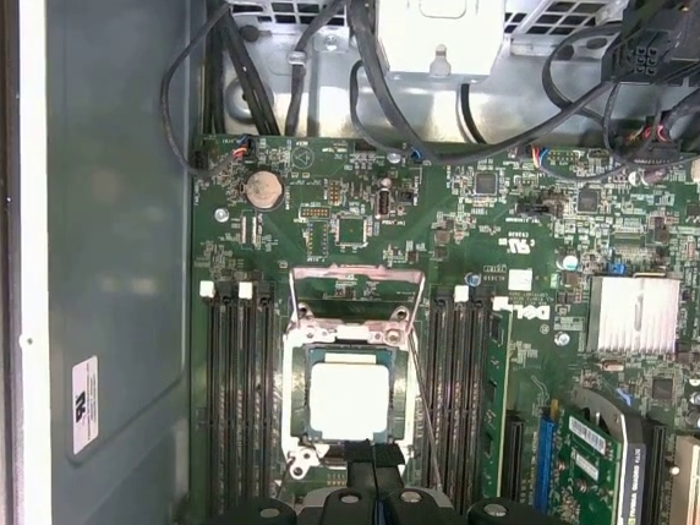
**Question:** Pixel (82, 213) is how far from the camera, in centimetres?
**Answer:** 15.9

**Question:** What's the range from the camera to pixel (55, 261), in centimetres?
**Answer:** 13.6

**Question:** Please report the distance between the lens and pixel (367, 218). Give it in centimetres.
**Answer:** 27.4

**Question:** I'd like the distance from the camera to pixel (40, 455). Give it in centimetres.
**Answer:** 12.6

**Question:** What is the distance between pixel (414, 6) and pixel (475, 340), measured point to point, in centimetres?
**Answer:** 17.4

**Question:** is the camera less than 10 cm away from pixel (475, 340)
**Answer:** Nope.

